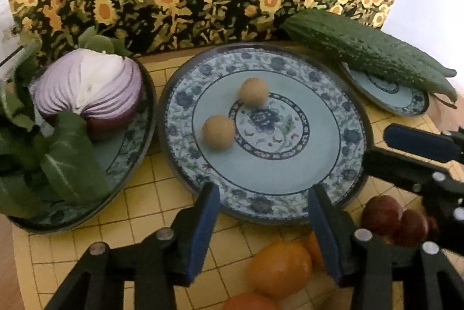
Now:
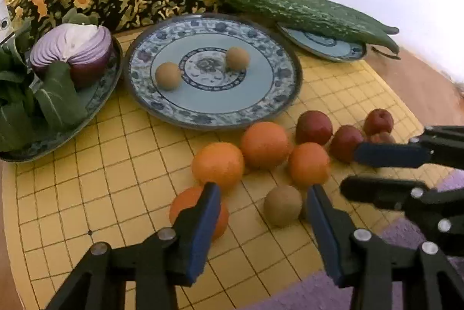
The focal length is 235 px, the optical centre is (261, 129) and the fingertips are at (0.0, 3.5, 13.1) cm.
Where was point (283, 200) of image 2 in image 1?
[343, 302]
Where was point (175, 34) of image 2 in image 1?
[222, 69]
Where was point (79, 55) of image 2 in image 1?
[98, 104]
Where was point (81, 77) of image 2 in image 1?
[101, 132]
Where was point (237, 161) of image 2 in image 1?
[302, 264]
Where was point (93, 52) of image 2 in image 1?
[117, 101]
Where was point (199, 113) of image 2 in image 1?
[257, 193]
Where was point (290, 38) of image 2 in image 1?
[355, 83]
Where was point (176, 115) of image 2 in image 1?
[229, 198]
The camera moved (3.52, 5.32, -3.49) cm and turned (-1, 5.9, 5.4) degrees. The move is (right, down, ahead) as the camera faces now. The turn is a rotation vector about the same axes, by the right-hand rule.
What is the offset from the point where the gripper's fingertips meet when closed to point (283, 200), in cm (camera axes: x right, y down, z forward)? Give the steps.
Same point in image 1: (343, 302)
Lens distortion: too large to triangulate
Estimated depth ≈ 14.4 cm
Right of the camera ≈ 1.4 cm
Down from the camera ≈ 4.5 cm
Offset = (right, down, depth) - fingertips = (1.4, 4.5, 14.4) - (0.0, 3.5, 13.1) = (1.4, 1.0, 1.3) cm
If I closed now, would that point be between the fingertips? maybe
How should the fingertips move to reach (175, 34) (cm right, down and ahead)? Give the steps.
Same point in image 1: (222, 69)
Lens distortion: too large to triangulate
Estimated depth ≈ 23.9 cm
Right of the camera ≈ -9.8 cm
Down from the camera ≈ -10.7 cm
Offset = (right, down, depth) - fingertips = (-9.8, -10.7, 23.9) - (0.0, 3.5, 13.1) = (-9.8, -14.2, 10.8) cm
If I closed now, would that point be between the fingertips? no
